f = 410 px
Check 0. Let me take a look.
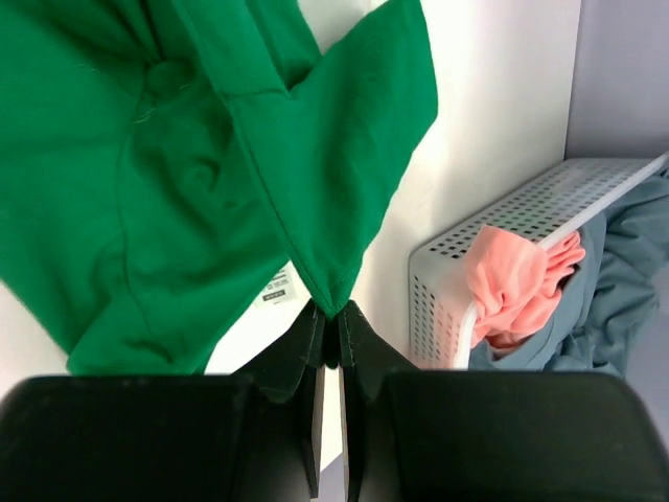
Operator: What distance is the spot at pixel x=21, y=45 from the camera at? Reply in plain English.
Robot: The distance from the camera to the spot at pixel x=21, y=45 is 155mm.
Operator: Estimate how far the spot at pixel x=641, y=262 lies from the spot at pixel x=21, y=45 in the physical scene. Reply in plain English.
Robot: The segment joining the spot at pixel x=21, y=45 and the spot at pixel x=641, y=262 has a length of 578mm.
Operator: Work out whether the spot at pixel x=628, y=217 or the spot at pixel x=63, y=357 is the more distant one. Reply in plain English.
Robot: Of the two, the spot at pixel x=628, y=217 and the spot at pixel x=63, y=357, the farther is the spot at pixel x=628, y=217.
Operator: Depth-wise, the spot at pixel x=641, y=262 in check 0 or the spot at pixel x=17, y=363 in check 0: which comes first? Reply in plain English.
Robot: Between the spot at pixel x=641, y=262 in check 0 and the spot at pixel x=17, y=363 in check 0, the one that comes first in depth is the spot at pixel x=17, y=363 in check 0.
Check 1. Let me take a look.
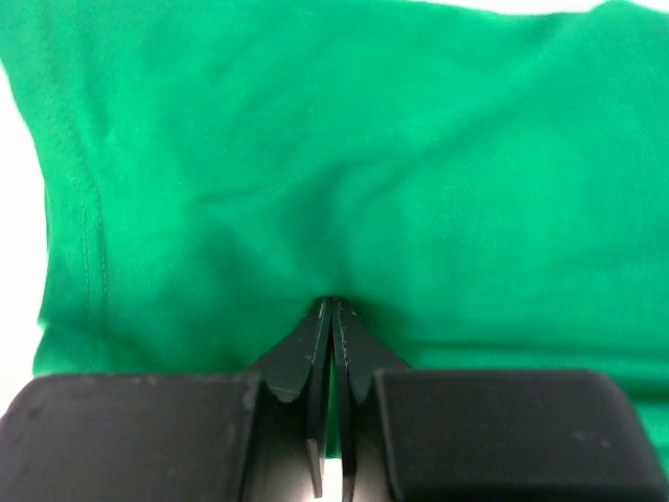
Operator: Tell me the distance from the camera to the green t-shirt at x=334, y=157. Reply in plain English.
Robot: The green t-shirt at x=334, y=157 lies at roughly 139mm from the camera.
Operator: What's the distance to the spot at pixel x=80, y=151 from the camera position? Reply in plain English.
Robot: The distance between the camera and the spot at pixel x=80, y=151 comes out to 152mm.
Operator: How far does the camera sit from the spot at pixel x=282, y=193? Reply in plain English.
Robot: The image puts the spot at pixel x=282, y=193 at a depth of 143mm.
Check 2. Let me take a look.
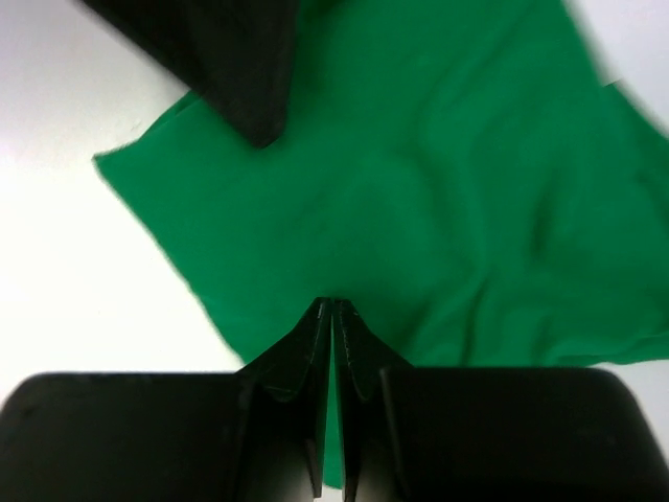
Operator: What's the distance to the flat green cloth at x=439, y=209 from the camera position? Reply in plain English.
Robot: The distance from the camera to the flat green cloth at x=439, y=209 is 156mm.
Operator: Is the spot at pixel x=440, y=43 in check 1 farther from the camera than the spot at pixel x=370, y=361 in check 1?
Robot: Yes
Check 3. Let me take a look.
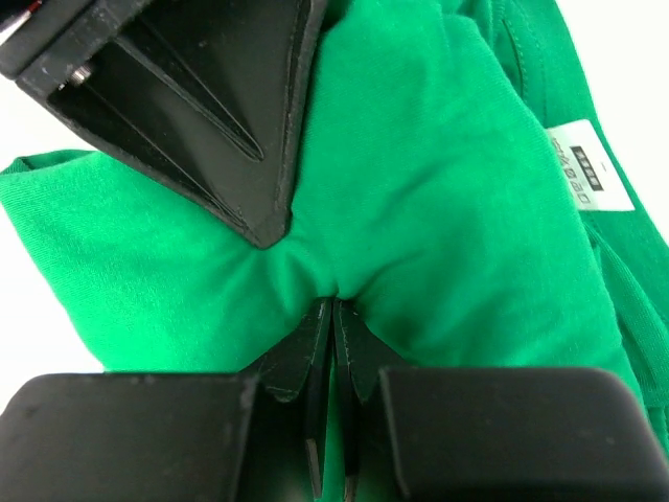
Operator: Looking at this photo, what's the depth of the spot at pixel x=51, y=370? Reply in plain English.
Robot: From the viewpoint of this photo, the spot at pixel x=51, y=370 is 194mm away.
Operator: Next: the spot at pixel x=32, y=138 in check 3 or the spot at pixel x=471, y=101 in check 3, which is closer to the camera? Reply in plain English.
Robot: Of the spot at pixel x=471, y=101 in check 3 and the spot at pixel x=32, y=138 in check 3, the one nearer the lens is the spot at pixel x=471, y=101 in check 3.
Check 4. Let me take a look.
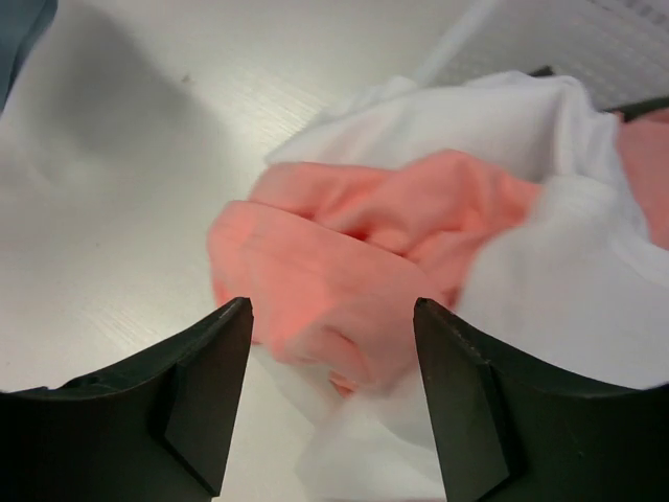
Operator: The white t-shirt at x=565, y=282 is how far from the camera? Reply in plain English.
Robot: The depth of the white t-shirt at x=565, y=282 is 155mm.
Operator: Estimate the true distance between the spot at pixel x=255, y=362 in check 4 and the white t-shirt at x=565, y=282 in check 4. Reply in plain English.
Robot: As the crow flies, the spot at pixel x=255, y=362 in check 4 to the white t-shirt at x=565, y=282 in check 4 is 269mm.
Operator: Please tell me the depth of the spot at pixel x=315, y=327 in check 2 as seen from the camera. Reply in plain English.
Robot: Relative to the camera, the spot at pixel x=315, y=327 in check 2 sits at a depth of 112mm.
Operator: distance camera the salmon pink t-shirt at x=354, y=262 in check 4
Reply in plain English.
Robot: The depth at the salmon pink t-shirt at x=354, y=262 in check 4 is 178mm.
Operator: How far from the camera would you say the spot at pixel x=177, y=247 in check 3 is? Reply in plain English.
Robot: Seen from the camera, the spot at pixel x=177, y=247 in check 3 lies at a depth of 127mm.
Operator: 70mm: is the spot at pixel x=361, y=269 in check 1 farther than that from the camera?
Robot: Yes
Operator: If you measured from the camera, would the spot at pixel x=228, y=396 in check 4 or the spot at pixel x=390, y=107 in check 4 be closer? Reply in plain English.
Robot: For the spot at pixel x=228, y=396 in check 4 versus the spot at pixel x=390, y=107 in check 4, closer to the camera is the spot at pixel x=228, y=396 in check 4.
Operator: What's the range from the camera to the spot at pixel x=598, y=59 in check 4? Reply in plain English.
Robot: The spot at pixel x=598, y=59 in check 4 sits 351mm from the camera.
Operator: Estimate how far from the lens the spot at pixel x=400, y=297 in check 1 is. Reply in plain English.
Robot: The range from the camera to the spot at pixel x=400, y=297 in check 1 is 143mm.
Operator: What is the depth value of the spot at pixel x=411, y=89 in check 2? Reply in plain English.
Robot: The camera is separated from the spot at pixel x=411, y=89 in check 2 by 146mm.
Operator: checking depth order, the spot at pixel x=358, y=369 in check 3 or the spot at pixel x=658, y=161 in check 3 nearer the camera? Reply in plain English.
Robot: Between the spot at pixel x=358, y=369 in check 3 and the spot at pixel x=658, y=161 in check 3, the one that comes first in depth is the spot at pixel x=358, y=369 in check 3.
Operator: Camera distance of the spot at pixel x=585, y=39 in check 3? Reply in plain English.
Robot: The distance between the camera and the spot at pixel x=585, y=39 in check 3 comes out to 137mm.
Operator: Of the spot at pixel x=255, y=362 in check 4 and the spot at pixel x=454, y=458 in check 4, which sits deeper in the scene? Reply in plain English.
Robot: Of the spot at pixel x=255, y=362 in check 4 and the spot at pixel x=454, y=458 in check 4, the one sitting further away is the spot at pixel x=255, y=362 in check 4.
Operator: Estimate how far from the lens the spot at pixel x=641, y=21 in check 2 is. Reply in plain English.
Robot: Looking through the camera, the spot at pixel x=641, y=21 in check 2 is about 169mm away.
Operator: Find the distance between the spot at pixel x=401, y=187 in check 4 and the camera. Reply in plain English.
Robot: The spot at pixel x=401, y=187 in check 4 is at a depth of 179mm.
